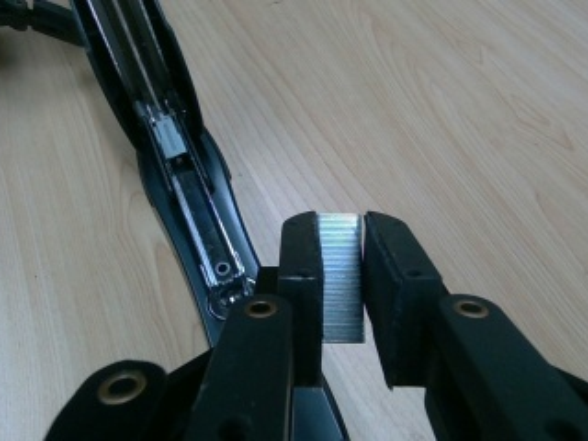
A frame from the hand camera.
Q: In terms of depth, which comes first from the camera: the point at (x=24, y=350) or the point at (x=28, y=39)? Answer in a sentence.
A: The point at (x=24, y=350) is the nearer one.
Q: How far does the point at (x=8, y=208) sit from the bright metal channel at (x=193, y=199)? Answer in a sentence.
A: The distance is about 133 millimeters.
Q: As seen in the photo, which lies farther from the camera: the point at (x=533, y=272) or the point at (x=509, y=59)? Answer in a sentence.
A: The point at (x=509, y=59) is deeper.
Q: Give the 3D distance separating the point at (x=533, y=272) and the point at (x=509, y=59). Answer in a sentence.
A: That's roughly 186 millimeters.
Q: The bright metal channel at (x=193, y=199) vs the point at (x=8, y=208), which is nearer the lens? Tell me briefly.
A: The bright metal channel at (x=193, y=199).
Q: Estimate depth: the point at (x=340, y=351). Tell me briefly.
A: 211 millimeters or so.
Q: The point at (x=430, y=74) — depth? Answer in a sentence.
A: That's 310 millimeters.
